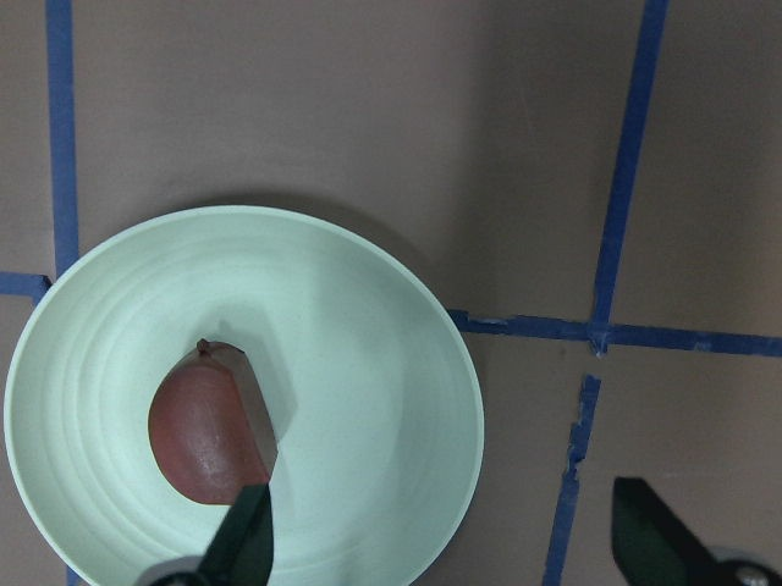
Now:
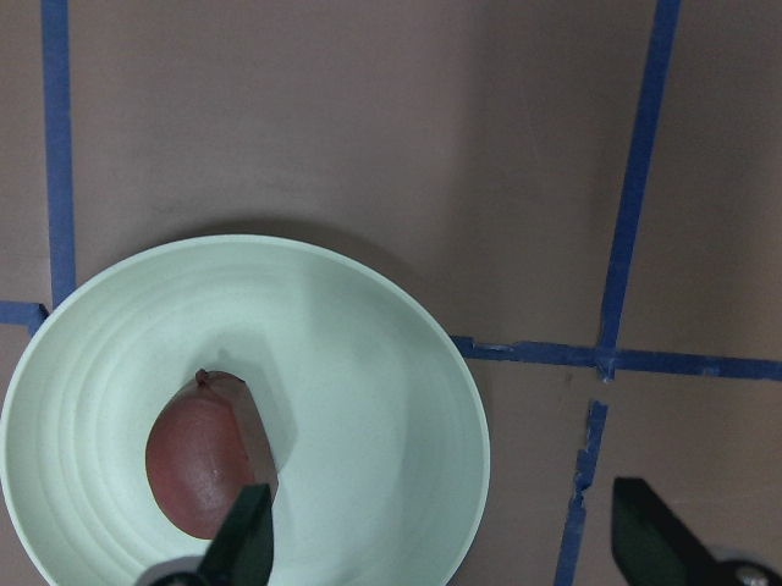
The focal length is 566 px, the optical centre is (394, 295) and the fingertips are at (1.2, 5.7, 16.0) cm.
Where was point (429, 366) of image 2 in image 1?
[425, 340]
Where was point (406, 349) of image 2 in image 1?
[403, 323]
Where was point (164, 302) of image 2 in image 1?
[165, 273]
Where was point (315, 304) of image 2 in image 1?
[315, 277]
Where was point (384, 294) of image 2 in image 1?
[383, 268]
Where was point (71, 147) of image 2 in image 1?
[74, 120]
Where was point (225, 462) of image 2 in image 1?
[226, 428]
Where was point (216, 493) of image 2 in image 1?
[218, 459]
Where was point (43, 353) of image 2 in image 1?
[46, 323]
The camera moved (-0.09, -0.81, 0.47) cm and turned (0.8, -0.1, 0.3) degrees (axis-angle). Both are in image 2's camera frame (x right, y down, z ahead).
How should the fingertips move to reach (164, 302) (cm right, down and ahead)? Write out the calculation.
In image 1: (165, 273)
Lens distortion: small
Corrected for the turn = (165, 273) rotated by (-0.8, 0.1, -0.3) degrees = (166, 282)
Shift in y = 282 - 302 = -20 px
Pixels from centre = 282 - 295 = -13 px
Depth = (focal length * move down - pixels from centre * move ahead) / shift = (566 * (-0.81) - (-13) * 0.47) / (-20) = (-458.46 - (-6.11)) / (-20) = -452.35 / (-20) = 22.6 cm
Right of the camera = (x - centre x) * depth / focal length = (164 - 394) * 22.6 / 566 = -9.2 cm
Down from the camera = (y - centre y) * depth / focal length = (302 - 295) * 22.6 / 566 = 0.3 cm
Offset = (right, down, depth) - fingertips = (-9.2, 0.3, 22.6) - (1.2, 5.7, 16.0) = (-10.4, -5.4, 6.6) cm
Is that point where the fingertips would close? no
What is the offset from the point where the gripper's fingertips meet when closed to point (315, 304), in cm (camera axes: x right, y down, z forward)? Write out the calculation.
In image 1: (315, 277)
Lens distortion: small
Corrected for the turn = (315, 277) rotated by (-0.8, 0.1, -0.3) degrees = (316, 285)
Shift in y = 285 - 304 = -19 px
Pixels from centre = 285 - 295 = -10 px
Depth = (focal length * move down - pixels from centre * move ahead) / shift = (566 * (-0.81) - (-10) * 0.47) / (-19) = (-458.46 - (-4.7)) / (-19) = -453.76 / (-19) = 23.9 cm
Right of the camera = (x - centre x) * depth / focal length = (315 - 394) * 23.9 / 566 = -3.3 cm
Down from the camera = (y - centre y) * depth / focal length = (304 - 295) * 23.9 / 566 = 0.4 cm
Offset = (right, down, depth) - fingertips = (-3.3, 0.4, 23.9) - (1.2, 5.7, 16.0) = (-4.5, -5.3, 7.9) cm
Is that point where the fingertips would close? no
